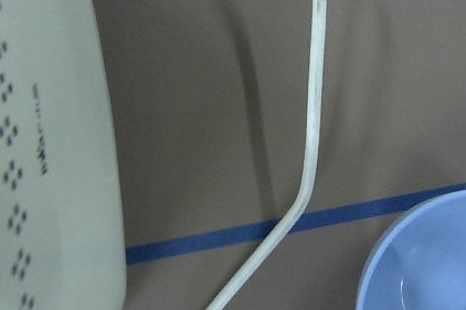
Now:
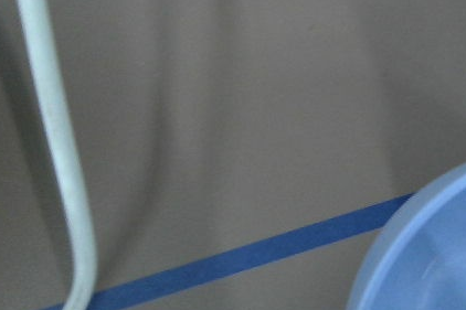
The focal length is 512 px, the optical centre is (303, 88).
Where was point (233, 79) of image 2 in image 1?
[389, 90]
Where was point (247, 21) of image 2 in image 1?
[403, 55]
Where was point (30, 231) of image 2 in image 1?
[246, 170]
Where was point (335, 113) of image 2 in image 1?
[449, 120]
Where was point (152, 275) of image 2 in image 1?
[320, 210]
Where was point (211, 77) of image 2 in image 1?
[376, 86]
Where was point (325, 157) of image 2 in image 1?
[439, 147]
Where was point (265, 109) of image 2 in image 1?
[406, 112]
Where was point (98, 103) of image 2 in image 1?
[304, 92]
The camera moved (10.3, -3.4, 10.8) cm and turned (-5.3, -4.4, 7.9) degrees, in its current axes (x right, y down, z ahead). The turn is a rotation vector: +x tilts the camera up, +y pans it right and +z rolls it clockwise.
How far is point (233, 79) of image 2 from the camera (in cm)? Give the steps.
In image 1: (389, 90)
Lens distortion: small
Corrected for the turn = (389, 90) rotated by (5.3, 4.4, -7.9) degrees = (427, 27)
Shift in x = 427 − 233 = 194 px
Pixels from centre = 427 − 303 = 124 px
Depth = (focal length × move right − pixels from centre × move ahead) / shift = (512 × 10.3 − 124 × 10.8) / 194 = (5273.6 − 1339.2) / 194 = 3934.4 / 194 = 20.3 cm
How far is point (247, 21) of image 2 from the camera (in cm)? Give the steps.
In image 1: (403, 55)
Lens distortion: small
Corrected for the turn = (403, 55) rotated by (5.3, 4.4, -7.9) degrees = (437, -11)
Shift in x = 437 − 247 = 190 px
Pixels from centre = 437 − 303 = 134 px
Depth = (focal length × move right − pixels from centre × move ahead) / shift = (512 × 10.3 − 134 × 10.8) / 190 = (5273.6 − 1447.2) / 190 = 3826.4 / 190 = 20.1 cm
